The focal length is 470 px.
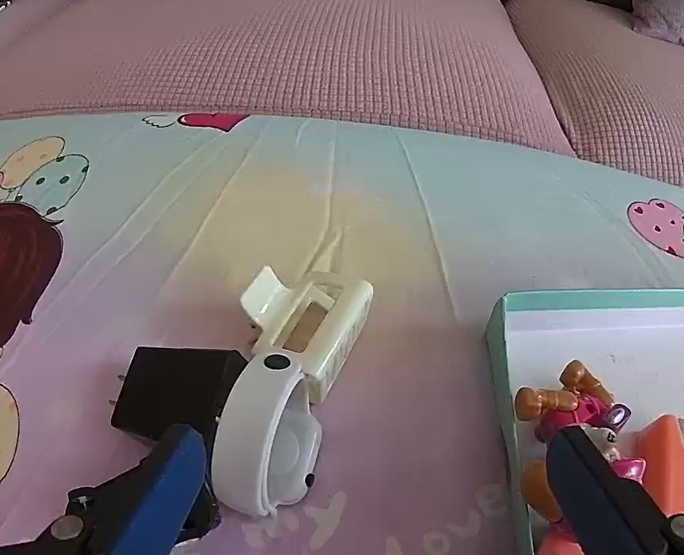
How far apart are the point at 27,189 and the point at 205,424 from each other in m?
0.242

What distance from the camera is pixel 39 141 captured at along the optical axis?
31.3cm

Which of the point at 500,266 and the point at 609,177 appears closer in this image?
the point at 500,266

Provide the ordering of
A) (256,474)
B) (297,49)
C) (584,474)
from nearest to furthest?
(584,474)
(256,474)
(297,49)

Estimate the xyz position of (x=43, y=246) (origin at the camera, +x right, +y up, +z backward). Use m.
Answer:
(-0.181, 0.021, -0.243)

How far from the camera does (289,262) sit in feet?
0.788

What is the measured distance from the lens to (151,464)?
91 mm

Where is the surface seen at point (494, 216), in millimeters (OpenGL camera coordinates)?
(89, 37, -265)

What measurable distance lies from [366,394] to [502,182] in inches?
6.67

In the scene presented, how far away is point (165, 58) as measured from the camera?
40.2 centimetres

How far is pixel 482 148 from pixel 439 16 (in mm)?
286

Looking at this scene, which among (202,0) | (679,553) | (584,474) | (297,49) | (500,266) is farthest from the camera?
(202,0)

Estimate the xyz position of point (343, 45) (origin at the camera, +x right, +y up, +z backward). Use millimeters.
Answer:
(-1, 222, -411)

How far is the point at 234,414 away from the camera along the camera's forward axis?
5.90 inches

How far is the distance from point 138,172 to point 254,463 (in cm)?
21.8

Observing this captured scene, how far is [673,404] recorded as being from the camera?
18.7 cm

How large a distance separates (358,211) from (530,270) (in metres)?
0.101

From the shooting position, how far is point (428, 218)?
0.856ft

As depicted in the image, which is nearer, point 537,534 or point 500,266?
point 537,534

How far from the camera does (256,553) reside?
0.158 metres

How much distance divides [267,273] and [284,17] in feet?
1.232

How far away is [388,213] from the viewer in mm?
263

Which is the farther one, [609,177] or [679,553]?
[609,177]
